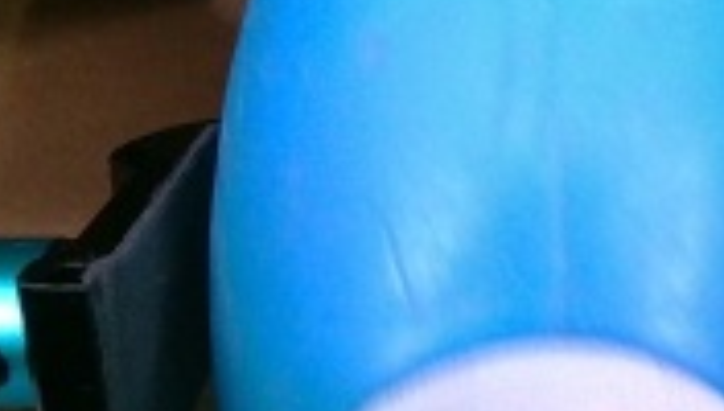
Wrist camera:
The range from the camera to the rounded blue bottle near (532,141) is 3 inches.
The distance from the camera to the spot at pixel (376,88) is 3 inches.
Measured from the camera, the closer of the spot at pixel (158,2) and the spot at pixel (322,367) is the spot at pixel (322,367).
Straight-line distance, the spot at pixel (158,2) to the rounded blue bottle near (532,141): 6 inches.
